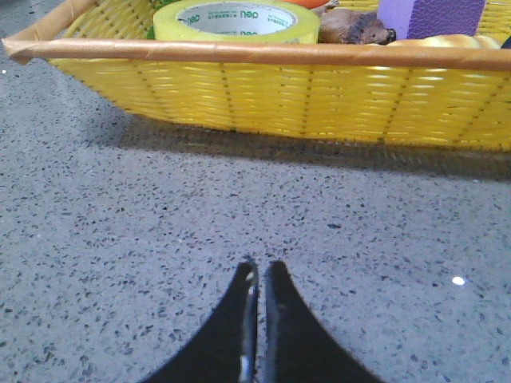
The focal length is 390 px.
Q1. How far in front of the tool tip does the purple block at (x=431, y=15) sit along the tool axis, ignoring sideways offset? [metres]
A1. 0.232 metres.

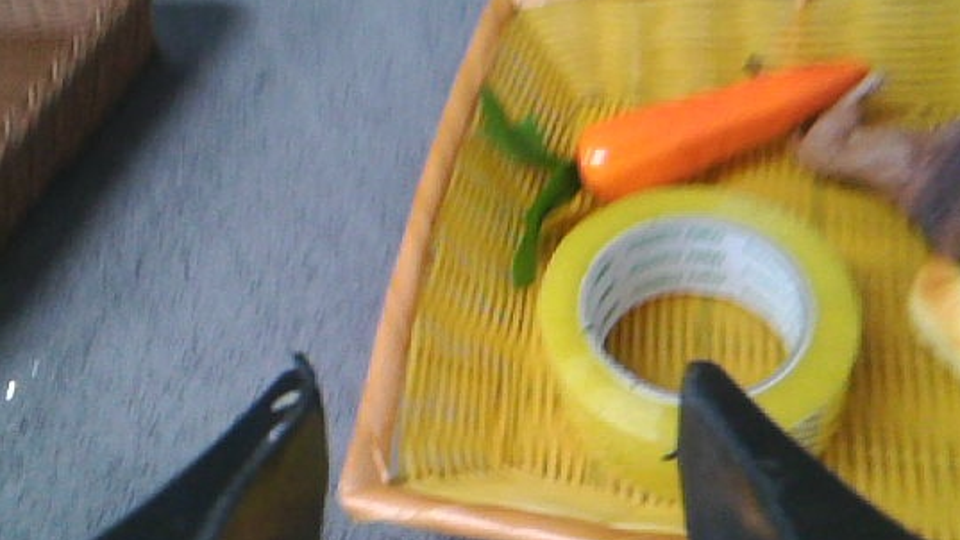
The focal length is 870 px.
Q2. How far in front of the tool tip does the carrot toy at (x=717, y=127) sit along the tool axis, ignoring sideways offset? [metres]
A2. 0.276 metres.

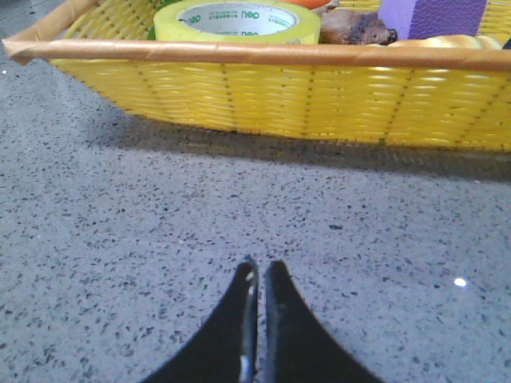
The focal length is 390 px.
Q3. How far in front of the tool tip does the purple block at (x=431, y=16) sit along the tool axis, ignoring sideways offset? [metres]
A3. 0.231 metres.

